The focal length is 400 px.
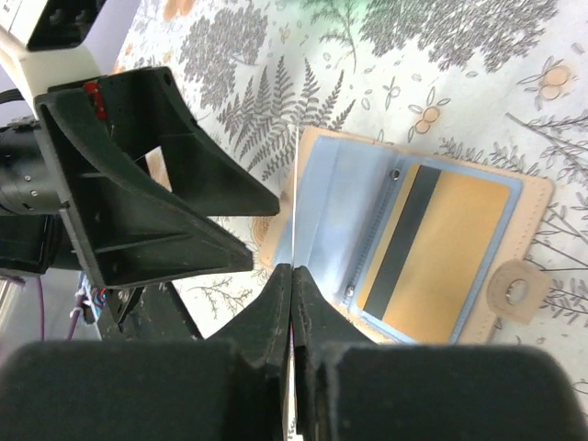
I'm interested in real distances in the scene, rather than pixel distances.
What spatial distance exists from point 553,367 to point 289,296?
3.09 inches

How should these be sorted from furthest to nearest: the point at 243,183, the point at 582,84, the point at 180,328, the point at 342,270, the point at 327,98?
the point at 180,328 → the point at 327,98 → the point at 243,183 → the point at 342,270 → the point at 582,84

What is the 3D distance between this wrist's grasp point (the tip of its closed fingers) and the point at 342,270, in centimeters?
9.3

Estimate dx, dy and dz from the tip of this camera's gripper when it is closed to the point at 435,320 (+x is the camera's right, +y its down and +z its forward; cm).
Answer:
(7.0, 2.9, 4.6)

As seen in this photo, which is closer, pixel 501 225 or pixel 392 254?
pixel 501 225

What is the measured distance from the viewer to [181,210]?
0.196 m

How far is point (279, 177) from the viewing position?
0.301 m

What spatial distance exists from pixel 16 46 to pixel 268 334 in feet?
0.636

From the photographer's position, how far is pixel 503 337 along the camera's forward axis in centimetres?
17.9

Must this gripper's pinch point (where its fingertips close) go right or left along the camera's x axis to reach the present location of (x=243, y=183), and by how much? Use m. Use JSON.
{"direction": "left", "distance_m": 0.033}

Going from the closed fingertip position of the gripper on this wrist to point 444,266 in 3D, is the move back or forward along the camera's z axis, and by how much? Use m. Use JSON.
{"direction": "forward", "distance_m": 0.047}

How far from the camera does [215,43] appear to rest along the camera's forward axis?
0.406m

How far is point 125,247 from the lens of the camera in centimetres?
19.9

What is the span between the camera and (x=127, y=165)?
7.45 inches

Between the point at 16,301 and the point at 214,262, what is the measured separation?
693 millimetres

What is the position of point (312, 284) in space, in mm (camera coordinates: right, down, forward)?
(6, 19, 119)

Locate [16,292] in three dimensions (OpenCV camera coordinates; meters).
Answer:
(-0.508, 0.132, 0.721)

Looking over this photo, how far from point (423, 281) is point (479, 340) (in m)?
0.037

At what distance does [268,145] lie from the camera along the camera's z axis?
317 mm

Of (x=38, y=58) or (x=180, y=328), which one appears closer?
(x=38, y=58)

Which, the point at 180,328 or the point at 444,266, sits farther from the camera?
the point at 180,328

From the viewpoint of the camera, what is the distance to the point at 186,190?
27.3 centimetres

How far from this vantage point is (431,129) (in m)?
0.223

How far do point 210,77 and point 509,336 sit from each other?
1.136 feet

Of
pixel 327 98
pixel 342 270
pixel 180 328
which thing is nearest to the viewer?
pixel 342 270

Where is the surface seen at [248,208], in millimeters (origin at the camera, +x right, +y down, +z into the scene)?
(-31, -8, 270)

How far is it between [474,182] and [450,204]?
0.015 m
